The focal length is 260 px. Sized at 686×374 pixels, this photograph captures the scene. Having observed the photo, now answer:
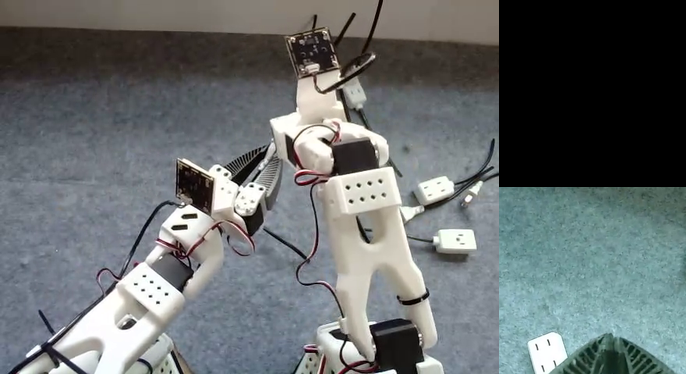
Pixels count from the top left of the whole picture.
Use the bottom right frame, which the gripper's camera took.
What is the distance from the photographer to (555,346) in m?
0.243

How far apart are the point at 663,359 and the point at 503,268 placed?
7.50 inches

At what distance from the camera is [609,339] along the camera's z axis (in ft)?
0.405

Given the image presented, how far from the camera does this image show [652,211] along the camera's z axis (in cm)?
30.6

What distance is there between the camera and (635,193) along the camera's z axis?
0.316 metres

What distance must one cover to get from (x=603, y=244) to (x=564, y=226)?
1.91 inches

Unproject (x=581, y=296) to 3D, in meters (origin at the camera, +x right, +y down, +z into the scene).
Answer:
(-0.011, 0.017, 0.275)

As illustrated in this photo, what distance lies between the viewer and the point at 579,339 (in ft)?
0.853

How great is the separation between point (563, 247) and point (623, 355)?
20.4 cm

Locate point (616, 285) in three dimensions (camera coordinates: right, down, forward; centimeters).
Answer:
(2.5, 0.5, 27.7)

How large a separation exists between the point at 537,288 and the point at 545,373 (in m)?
0.089

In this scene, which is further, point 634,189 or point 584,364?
point 634,189

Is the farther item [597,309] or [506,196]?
[506,196]

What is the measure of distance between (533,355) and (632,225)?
176mm

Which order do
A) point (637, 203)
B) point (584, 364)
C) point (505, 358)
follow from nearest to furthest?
point (584, 364)
point (505, 358)
point (637, 203)

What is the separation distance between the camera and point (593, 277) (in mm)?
282

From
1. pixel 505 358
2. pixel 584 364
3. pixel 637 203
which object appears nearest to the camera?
pixel 584 364

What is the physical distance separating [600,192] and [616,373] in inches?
9.94

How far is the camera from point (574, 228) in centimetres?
30.4

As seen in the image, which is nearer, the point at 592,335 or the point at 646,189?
the point at 592,335

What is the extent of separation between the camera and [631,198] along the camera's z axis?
314 millimetres

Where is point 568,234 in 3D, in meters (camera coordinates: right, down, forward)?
(-0.026, -0.051, 0.302)

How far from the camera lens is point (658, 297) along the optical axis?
268 millimetres
